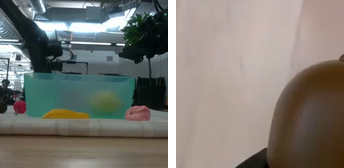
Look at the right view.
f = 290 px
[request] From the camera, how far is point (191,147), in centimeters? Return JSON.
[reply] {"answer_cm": 15.7}
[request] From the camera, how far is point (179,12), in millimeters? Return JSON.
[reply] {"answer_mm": 168}
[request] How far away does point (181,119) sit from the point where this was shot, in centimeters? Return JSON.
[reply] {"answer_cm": 16.1}
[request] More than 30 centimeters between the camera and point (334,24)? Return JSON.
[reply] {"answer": false}
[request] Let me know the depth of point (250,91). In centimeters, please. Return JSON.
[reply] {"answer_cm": 15.2}
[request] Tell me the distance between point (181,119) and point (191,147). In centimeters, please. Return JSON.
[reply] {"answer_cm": 1.5}
